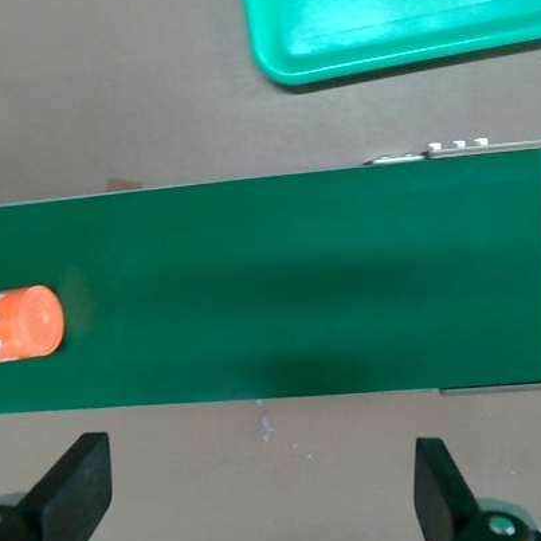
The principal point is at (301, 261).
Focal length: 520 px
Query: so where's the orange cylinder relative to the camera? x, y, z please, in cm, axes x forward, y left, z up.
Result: 32.8, 18.5, -4.1
